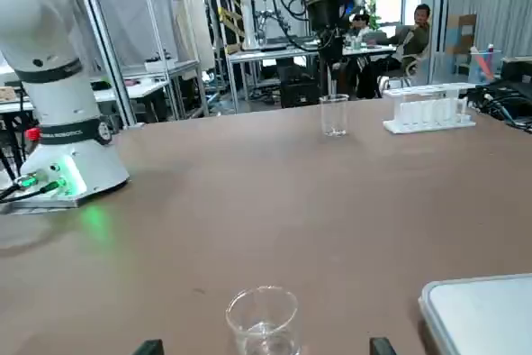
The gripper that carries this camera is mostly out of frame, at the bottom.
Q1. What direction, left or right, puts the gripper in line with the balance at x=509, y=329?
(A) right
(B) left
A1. A

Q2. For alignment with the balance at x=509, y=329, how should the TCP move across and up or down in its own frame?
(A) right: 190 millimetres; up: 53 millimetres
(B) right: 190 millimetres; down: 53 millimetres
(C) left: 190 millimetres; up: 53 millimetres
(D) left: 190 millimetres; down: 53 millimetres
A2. B

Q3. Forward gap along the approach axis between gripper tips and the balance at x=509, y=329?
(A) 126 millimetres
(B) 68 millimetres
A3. A

